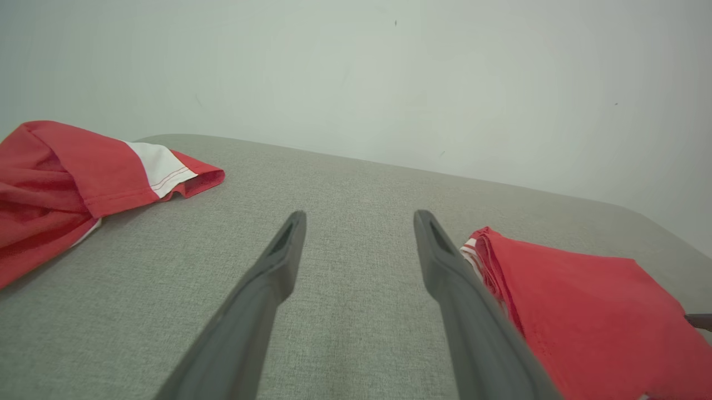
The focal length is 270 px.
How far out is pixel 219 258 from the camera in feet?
0.753

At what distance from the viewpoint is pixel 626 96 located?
597 millimetres

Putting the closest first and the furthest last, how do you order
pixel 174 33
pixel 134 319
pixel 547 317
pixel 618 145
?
1. pixel 134 319
2. pixel 547 317
3. pixel 174 33
4. pixel 618 145

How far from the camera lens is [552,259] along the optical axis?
0.814ft

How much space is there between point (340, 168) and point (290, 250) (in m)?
0.347

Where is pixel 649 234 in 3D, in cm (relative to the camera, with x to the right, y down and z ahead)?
(52.1, 3.9, 45.1)

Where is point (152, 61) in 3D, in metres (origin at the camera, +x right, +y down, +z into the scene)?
(-0.430, -0.320, 0.547)

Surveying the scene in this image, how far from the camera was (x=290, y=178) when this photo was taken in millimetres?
361

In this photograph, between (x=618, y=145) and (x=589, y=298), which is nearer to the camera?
(x=589, y=298)

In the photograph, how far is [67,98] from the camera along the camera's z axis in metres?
0.576

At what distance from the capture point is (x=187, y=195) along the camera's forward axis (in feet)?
0.955

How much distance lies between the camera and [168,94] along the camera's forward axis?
0.581m

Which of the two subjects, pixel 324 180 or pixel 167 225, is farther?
pixel 324 180

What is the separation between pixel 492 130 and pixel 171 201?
65.6 cm

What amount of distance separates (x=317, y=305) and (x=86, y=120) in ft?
2.564

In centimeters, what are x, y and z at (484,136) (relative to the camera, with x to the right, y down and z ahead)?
(30.8, -18.1, 64.2)

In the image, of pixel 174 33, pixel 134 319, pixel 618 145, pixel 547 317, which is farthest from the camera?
pixel 618 145

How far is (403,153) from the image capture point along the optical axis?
660mm

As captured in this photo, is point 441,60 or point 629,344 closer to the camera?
point 629,344

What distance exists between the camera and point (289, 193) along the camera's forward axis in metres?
0.327

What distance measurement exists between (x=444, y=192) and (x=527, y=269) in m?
0.188

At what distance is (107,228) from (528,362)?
31.9cm

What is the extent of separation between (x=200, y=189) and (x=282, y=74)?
0.375 metres
